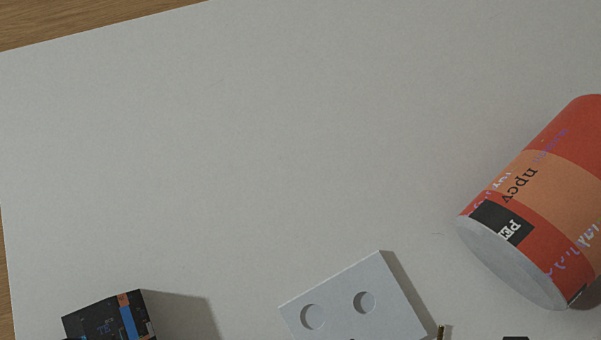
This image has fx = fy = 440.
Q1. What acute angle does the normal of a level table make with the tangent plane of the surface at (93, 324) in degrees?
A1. 90

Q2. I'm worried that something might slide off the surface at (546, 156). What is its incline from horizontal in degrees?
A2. 55

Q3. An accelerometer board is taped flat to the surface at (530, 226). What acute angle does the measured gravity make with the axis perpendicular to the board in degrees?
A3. 24

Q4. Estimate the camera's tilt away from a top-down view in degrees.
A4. 9

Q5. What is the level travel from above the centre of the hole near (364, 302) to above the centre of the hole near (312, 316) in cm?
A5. 3

